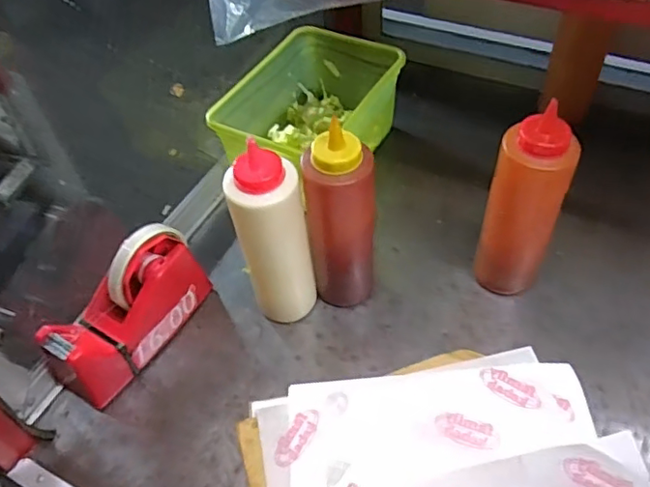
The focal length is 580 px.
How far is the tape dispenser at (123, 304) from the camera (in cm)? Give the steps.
Edge pixels: (187, 243), (56, 379)
Physical size ≈ 17.3 cm
Size in pixels = sqrt((187 - 56)^2 + (379 - 243)^2) = 189 px
Distance = focal length * physical size / size in pixels = 580 * 17.3 / 189 = 53.1 cm
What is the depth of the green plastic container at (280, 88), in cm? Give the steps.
Edge pixels: (206, 111), (394, 111)
Physical size ≈ 22.1 cm
Size in pixels = 394 - 206 = 188 px
Distance = focal length * physical size / size in pixels = 580 * 22.1 / 188 = 68.2 cm
